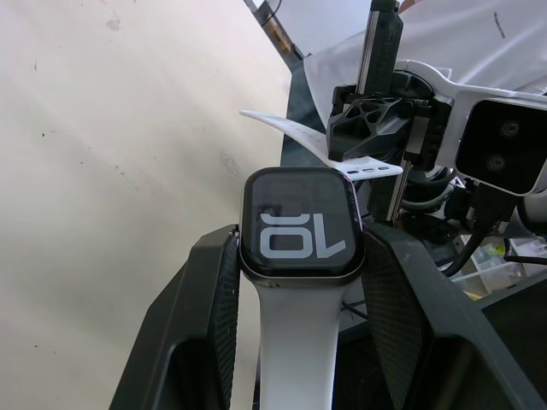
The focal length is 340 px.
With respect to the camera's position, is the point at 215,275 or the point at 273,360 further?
the point at 273,360

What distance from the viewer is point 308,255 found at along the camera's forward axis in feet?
0.287

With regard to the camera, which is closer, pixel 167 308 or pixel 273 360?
pixel 167 308

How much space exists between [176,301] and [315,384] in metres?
0.055

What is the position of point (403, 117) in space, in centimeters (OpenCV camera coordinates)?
(6.5, -4.2, 16.3)

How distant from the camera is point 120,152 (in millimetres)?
205

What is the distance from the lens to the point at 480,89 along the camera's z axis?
15.6 centimetres

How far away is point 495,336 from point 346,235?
0.042 meters

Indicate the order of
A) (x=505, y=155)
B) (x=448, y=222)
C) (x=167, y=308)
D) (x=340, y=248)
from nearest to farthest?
1. (x=167, y=308)
2. (x=340, y=248)
3. (x=505, y=155)
4. (x=448, y=222)

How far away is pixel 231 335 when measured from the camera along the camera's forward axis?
76 millimetres

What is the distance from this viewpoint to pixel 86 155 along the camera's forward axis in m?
0.183

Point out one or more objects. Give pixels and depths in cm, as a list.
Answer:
- watch [302,223]: 9.4 cm

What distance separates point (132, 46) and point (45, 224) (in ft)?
0.605

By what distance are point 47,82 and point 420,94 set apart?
201mm

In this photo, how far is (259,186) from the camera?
0.333 feet

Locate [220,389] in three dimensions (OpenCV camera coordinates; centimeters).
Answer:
(-1.0, 3.6, 6.4)

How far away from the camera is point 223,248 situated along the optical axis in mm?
82

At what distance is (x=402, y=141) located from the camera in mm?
166
